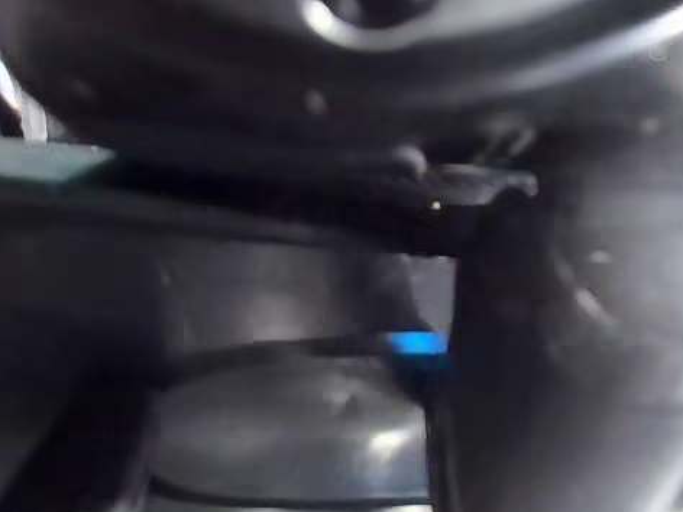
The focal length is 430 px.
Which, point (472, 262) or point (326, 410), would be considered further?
point (326, 410)

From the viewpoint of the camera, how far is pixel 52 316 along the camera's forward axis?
92 mm

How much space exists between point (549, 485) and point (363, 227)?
0.196 ft

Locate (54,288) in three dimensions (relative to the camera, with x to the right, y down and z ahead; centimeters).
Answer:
(-5.8, 0.7, 9.0)

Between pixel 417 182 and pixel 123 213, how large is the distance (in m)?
0.053

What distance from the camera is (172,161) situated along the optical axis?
65mm

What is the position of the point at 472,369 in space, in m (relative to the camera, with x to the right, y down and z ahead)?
(0.023, 0.020, 0.074)

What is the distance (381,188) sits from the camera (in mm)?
82

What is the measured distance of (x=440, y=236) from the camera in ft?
0.289

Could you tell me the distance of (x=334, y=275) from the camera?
3.73 inches

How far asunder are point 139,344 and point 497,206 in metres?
0.080

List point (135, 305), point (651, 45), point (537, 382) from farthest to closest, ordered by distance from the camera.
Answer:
1. point (135, 305)
2. point (537, 382)
3. point (651, 45)

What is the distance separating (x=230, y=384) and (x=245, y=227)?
0.136 feet

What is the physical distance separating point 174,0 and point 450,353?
6.8 cm

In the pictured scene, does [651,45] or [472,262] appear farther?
[472,262]

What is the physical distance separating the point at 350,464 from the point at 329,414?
0.021m

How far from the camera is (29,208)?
7.9 cm

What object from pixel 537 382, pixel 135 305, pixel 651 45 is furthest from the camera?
pixel 135 305

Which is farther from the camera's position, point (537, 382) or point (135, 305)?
point (135, 305)

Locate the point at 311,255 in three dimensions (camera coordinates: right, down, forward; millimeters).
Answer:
(-6, 0, 93)

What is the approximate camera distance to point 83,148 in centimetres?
8.9

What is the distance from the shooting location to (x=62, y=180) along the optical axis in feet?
0.260

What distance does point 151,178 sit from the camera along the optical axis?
8.2 centimetres
